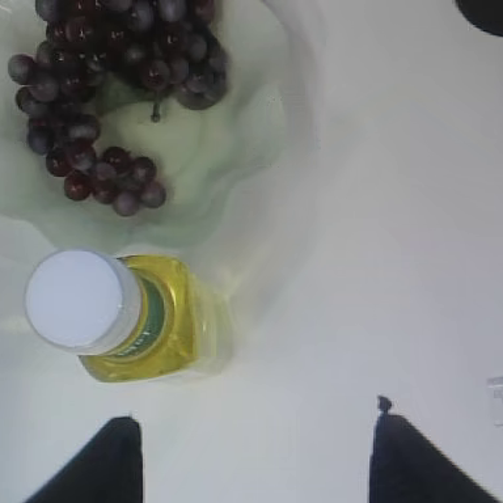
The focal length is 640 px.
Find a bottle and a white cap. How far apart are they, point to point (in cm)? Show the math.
Bottle: at (135, 315), depth: about 25.4 cm
White cap: at (83, 298), depth: about 24.2 cm
Gap in the image plane: about 1.9 cm
Depth gap = 25.4 - 24.2 = 1.2 cm
Total distance = sqrt(gap in the image plane^2 + depth gap^2) = sqrt(1.9^2 + 1.2^2) = 2.2 cm
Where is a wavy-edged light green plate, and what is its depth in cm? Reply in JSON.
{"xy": [206, 151], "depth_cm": 46.0}
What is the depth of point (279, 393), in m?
0.433
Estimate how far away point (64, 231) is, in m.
0.414
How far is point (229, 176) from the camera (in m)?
0.420
